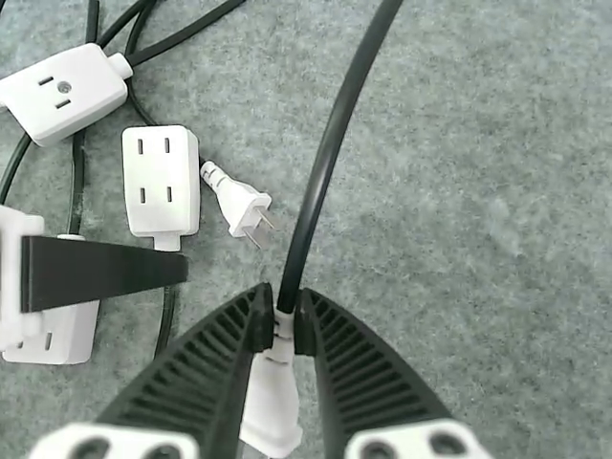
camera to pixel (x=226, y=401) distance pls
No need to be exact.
Approximately 3 in.
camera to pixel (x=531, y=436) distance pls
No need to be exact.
Approximately 7 in.
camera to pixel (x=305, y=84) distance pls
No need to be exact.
Approximately 9 in.
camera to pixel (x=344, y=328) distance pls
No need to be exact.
Approximately 4 in.
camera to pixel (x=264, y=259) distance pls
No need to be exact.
Approximately 8 in.
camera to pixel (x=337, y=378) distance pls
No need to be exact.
Approximately 4 in.
